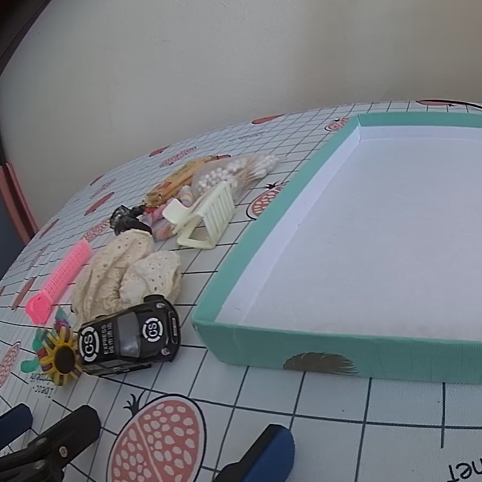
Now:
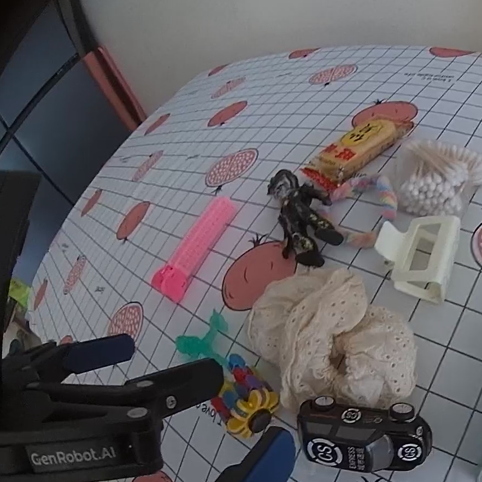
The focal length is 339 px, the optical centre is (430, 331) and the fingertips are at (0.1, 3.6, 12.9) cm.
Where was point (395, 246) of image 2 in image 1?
[178, 214]
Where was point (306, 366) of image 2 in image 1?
[98, 293]
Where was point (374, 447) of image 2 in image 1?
[120, 321]
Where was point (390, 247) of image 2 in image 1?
[174, 215]
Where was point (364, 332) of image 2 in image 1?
[140, 259]
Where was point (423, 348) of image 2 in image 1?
[194, 277]
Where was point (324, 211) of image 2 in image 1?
[146, 221]
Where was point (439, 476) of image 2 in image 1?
[193, 371]
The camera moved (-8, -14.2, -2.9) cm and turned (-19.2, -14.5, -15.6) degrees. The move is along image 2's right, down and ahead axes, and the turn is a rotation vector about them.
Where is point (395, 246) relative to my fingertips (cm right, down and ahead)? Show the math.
In image 1: (178, 214)
Lens distortion: too large to triangulate
Depth by eye ≈ 23.0 cm
Right of the camera ≈ -2.5 cm
Down from the camera ≈ -6.0 cm
From the fingertips = (right, down, depth) - fingertips = (-2.5, -6.0, 23.0) - (0.1, 3.6, 12.9) = (-2.6, -9.6, 10.1) cm
If I closed now, would that point be between the fingertips? no
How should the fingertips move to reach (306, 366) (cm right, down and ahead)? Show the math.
In image 1: (98, 293)
Lens distortion: too large to triangulate
Depth by eye ≈ 18.3 cm
Right of the camera ≈ -7.0 cm
Down from the camera ≈ 2.0 cm
From the fingertips = (right, down, depth) - fingertips = (-7.0, 2.0, 18.3) - (0.1, 3.6, 12.9) = (-7.1, -1.6, 5.4) cm
If I closed now, would that point be between the fingertips? no
